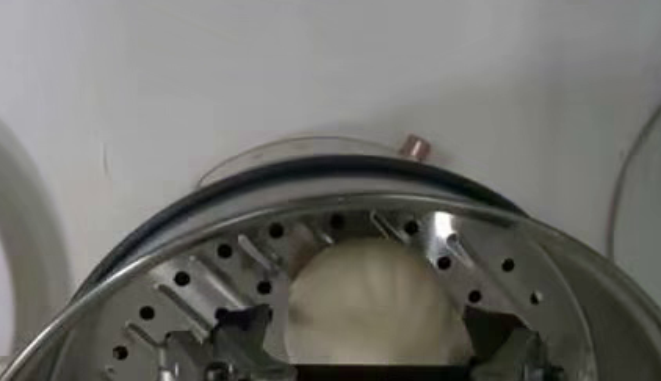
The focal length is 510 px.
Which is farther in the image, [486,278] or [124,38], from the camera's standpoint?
[124,38]

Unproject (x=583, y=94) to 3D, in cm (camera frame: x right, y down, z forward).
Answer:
(19.5, -7.3, 38.9)

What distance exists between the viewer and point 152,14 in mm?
343

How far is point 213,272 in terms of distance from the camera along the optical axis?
0.235 meters

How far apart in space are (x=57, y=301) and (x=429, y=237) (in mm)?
284

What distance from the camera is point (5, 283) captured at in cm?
34.2

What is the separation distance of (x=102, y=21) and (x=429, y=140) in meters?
0.239

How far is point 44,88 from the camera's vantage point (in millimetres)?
344

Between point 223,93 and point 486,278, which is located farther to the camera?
point 223,93

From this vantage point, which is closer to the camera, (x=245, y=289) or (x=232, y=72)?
(x=245, y=289)

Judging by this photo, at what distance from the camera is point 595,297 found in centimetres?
24.6

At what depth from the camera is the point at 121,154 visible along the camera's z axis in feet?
1.177

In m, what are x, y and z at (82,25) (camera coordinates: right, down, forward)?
(-0.163, -0.108, 0.339)

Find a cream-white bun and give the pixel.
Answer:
(378, 300)

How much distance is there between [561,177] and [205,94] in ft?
0.911

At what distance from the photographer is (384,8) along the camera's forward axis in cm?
35.9

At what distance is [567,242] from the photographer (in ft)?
0.549
